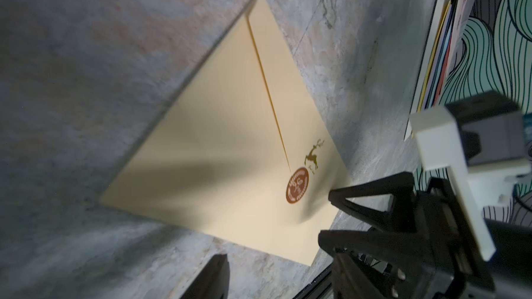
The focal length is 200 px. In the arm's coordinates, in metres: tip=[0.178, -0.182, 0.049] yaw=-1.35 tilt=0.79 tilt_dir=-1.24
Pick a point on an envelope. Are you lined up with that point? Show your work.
Envelope: pixel (235, 169)
Where the gripper would land, going straight down: (230, 216)
Offset right in the picture ≈ 0.005 m
Offset up in the picture ≈ 0.029 m
Picture right, in the arm's axes = (cos(yaw), sin(yaw)) = (cos(-1.35), sin(-1.35)) = (0.219, -0.976)
Picture up, in the arm's axes = (-sin(yaw), cos(yaw)) = (0.976, 0.219)
Move = offset right × picture right + offset up × picture up = 0.005 × (0.219, -0.976) + 0.029 × (0.976, 0.219) = (0.029, 0.001) m
Target = tip + move = (0.178, -0.182) + (0.029, 0.001) = (0.207, -0.181) m
Distance to move = √(0.029² + 0.001²) = 0.029 m
Lined up (within 0.02 m)? 0.029 ≥ 0.02, so no
